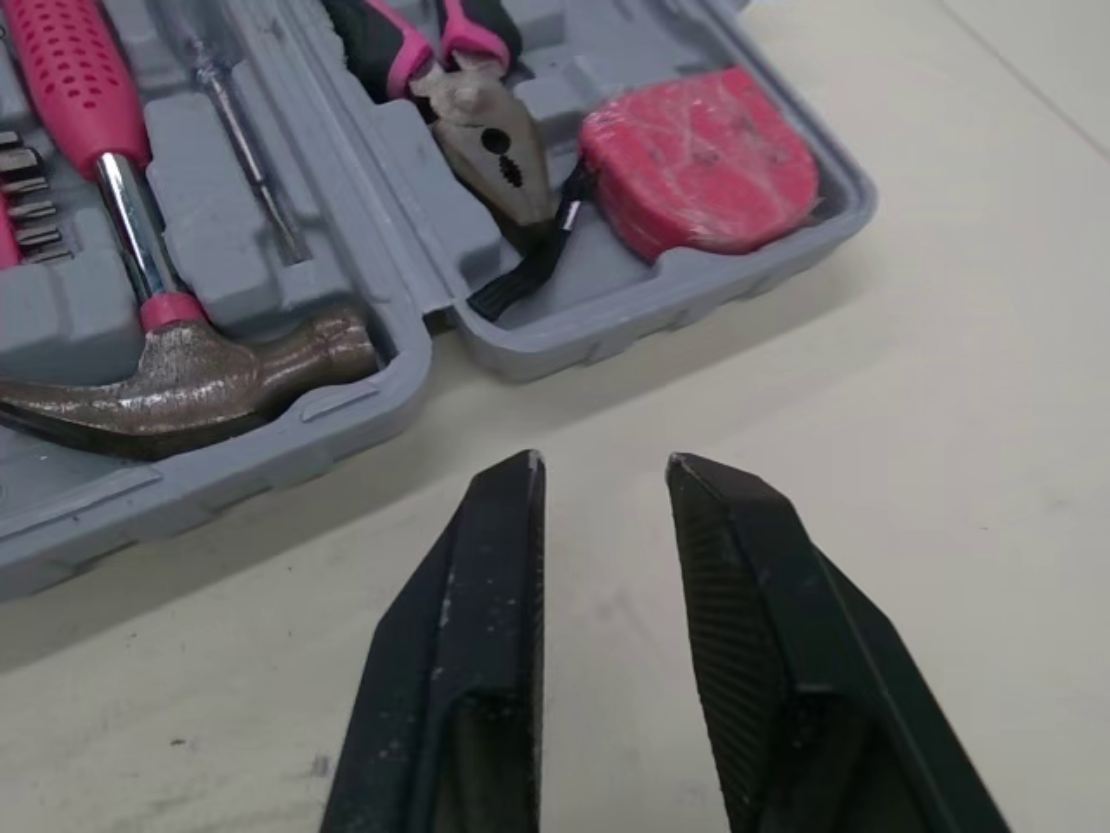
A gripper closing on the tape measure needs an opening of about 0.058 m.
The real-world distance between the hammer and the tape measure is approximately 0.132 m.
